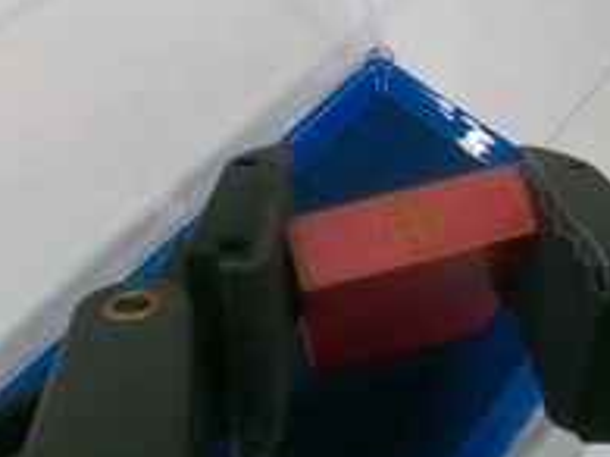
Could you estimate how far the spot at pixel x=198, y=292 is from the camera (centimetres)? 8.1 centimetres
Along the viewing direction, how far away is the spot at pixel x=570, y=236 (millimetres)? 86 millimetres
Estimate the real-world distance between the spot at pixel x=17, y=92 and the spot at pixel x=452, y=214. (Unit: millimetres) 140 millimetres
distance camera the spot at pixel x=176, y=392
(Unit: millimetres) 63 millimetres
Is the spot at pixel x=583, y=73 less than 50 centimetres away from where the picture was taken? Yes
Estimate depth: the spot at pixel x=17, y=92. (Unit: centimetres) 19.2 centimetres
